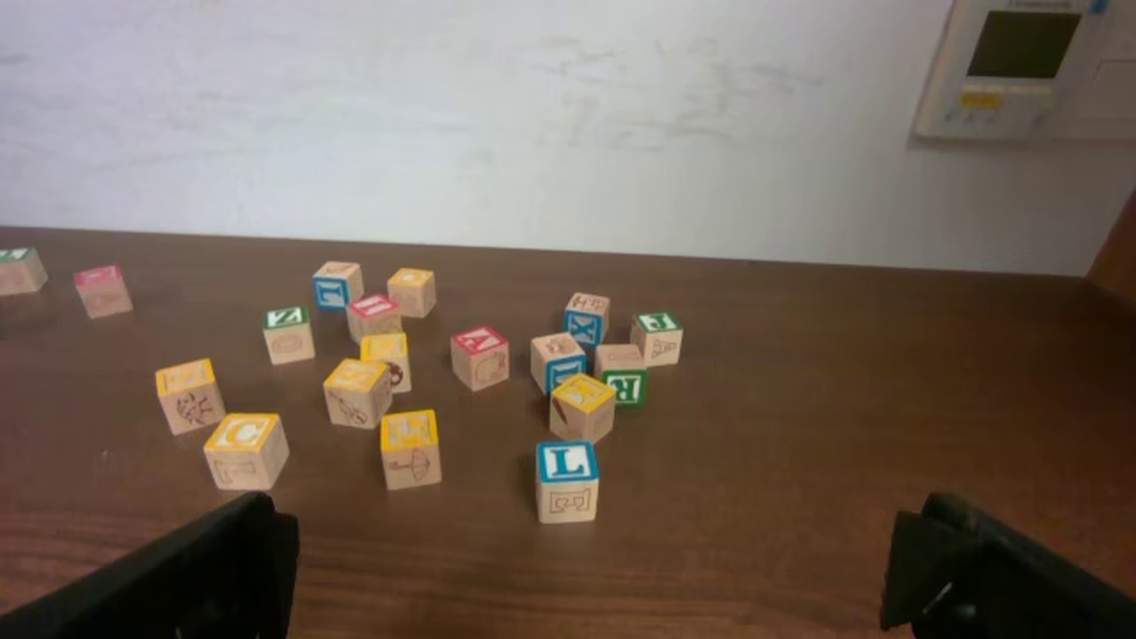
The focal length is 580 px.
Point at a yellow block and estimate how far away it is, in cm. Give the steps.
Pixel: (409, 432)
Edges: (380, 434), (435, 427)
Apparent size = √((435 - 380)² + (434 - 427)²) = 55 px
Actual size ≈ 3.0 cm
Depth = focal length × actual size / apparent size = 580 × 3.0 / 55 = 31.6 cm
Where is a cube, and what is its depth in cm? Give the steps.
Pixel: (565, 458)
Edges: (568, 442), (568, 522)
Apparent size = 522 - 442 = 80 px
Actual size ≈ 4.2 cm
Depth = focal length × actual size / apparent size = 580 × 4.2 / 80 = 30.4 cm
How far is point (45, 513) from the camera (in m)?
0.303
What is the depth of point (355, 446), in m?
0.357
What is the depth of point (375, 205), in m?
0.621
